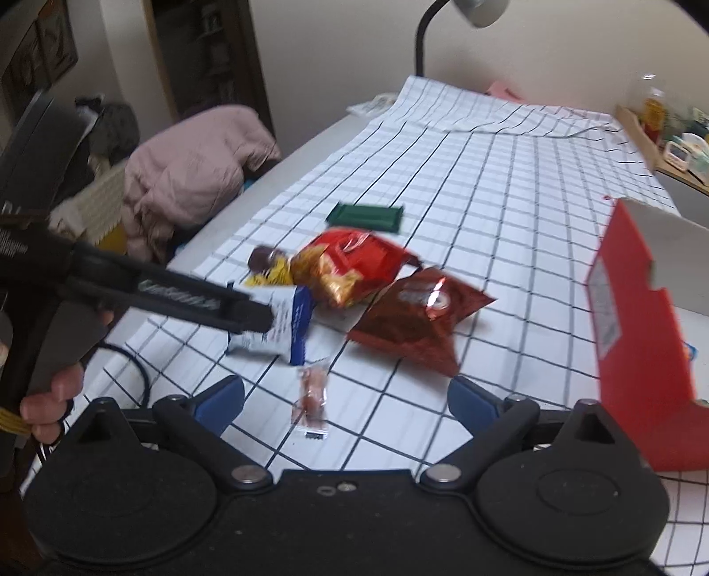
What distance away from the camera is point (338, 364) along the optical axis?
26.5 centimetres

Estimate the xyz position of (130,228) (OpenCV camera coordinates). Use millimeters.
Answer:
(-744, -251, 931)

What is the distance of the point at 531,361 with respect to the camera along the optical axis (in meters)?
0.244

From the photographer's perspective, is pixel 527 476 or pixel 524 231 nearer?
pixel 527 476

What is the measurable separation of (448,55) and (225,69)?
2.647 m

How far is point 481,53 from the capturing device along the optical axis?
744mm

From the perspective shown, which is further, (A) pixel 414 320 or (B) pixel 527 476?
(A) pixel 414 320

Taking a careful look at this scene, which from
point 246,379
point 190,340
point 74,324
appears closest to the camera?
point 74,324

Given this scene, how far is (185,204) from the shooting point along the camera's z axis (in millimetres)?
856

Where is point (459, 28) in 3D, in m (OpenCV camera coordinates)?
(0.342, -0.842, 0.709)

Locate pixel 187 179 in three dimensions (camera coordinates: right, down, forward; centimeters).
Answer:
(-47.2, -35.8, 83.8)

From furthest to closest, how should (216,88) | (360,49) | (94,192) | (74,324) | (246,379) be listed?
(216,88) → (94,192) → (360,49) → (246,379) → (74,324)

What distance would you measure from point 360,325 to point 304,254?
0.078 m

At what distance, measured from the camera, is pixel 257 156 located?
993mm

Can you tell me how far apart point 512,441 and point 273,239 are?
36.8 cm

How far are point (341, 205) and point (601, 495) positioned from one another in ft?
1.346

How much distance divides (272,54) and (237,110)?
0.976 feet

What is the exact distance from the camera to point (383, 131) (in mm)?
632

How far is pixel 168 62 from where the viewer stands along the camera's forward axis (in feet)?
7.245

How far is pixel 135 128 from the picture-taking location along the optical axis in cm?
143.1

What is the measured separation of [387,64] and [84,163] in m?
1.616

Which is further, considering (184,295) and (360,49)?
(360,49)

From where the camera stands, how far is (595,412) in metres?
0.070
